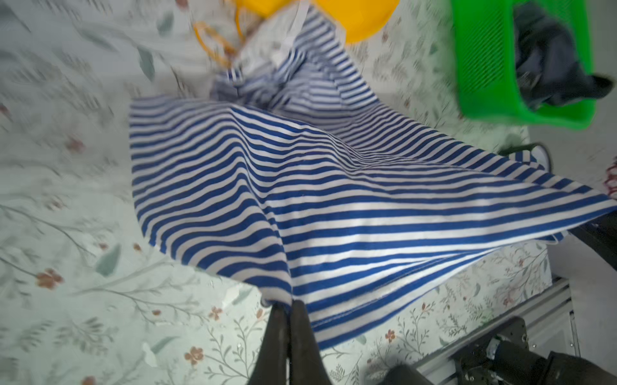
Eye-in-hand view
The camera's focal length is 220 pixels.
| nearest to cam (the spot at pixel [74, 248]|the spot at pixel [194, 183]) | The spot at pixel [194, 183]. |
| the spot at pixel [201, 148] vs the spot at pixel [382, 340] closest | The spot at pixel [201, 148]. |
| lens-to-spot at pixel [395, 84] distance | 37.4 cm. |
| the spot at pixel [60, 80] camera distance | 22.4 cm. |
